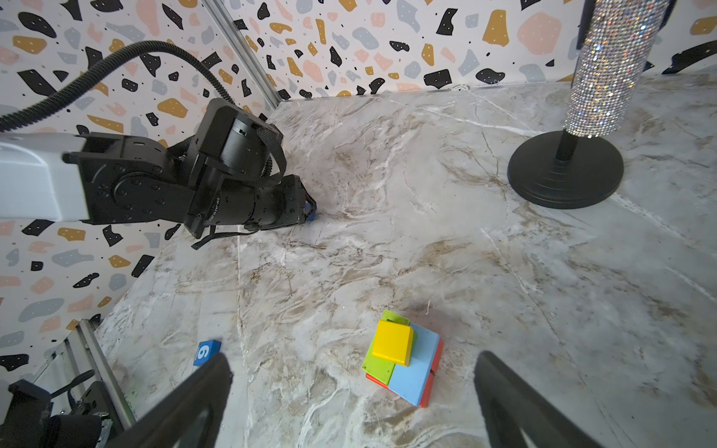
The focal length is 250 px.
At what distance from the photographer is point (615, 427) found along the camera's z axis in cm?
19.7

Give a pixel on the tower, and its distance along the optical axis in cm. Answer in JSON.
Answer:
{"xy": [403, 357], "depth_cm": 21.1}

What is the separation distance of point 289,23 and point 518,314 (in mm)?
707

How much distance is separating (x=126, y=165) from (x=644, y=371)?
1.505 ft

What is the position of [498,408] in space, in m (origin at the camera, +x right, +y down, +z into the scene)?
(0.047, 0.056, 0.081)

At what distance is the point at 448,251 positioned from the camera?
0.325m

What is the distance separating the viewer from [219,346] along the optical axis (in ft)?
1.254

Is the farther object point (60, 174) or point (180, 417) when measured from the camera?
point (60, 174)

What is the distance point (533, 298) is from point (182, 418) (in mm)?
306

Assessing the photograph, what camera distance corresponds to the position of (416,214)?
1.226 ft

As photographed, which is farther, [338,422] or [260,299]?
[260,299]

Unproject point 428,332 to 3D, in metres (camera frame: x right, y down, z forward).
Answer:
(0.073, 0.099, 0.242)

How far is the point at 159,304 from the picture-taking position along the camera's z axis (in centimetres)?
49.2

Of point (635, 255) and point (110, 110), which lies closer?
point (635, 255)

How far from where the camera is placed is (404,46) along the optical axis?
0.513m

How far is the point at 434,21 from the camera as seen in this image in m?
0.457

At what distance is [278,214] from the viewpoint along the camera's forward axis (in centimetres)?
35.5

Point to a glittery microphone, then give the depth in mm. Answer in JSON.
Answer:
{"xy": [605, 77], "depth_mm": 185}

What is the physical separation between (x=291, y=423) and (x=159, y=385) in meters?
0.250
